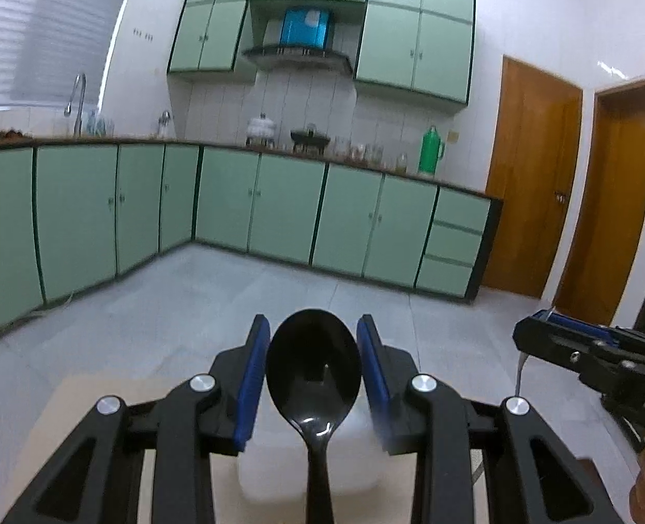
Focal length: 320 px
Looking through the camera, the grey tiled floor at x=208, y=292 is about five feet away.
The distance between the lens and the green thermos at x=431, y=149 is six feet.
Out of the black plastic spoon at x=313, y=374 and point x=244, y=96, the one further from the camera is point x=244, y=96.
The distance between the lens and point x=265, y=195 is seven feet.
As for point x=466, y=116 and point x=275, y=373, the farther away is point x=466, y=116.
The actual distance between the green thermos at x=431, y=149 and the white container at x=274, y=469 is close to seven feet.
